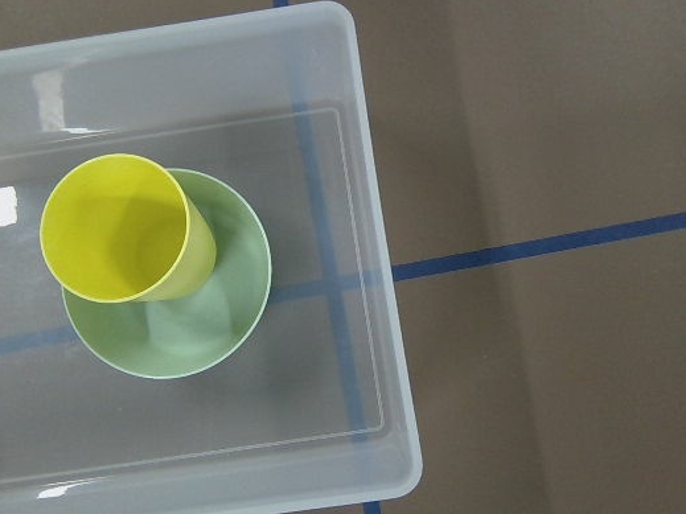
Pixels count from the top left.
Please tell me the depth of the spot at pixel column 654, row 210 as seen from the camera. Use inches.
15.1 inches.
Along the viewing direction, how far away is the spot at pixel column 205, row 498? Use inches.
12.1 inches.
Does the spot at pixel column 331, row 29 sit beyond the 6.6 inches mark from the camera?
Yes.
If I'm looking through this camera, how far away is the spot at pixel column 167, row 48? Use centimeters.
32.7 centimeters.
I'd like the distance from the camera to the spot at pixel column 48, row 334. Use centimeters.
39.7 centimeters.
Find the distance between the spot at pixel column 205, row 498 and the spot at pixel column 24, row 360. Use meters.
0.169 meters.
